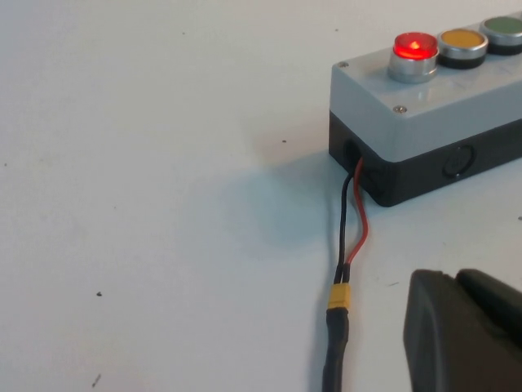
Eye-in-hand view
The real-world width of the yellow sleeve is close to 0.010 m.
